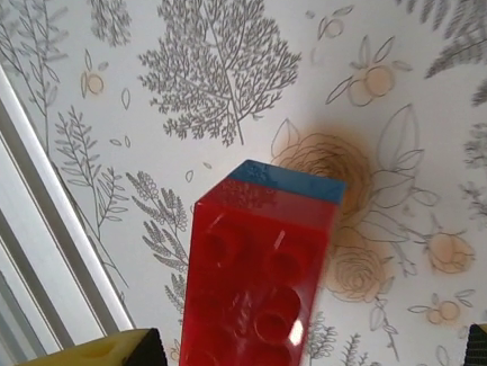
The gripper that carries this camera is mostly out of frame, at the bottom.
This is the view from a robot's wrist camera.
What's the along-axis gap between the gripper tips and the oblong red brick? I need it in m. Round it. ~0.01 m
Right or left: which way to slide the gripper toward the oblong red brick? left
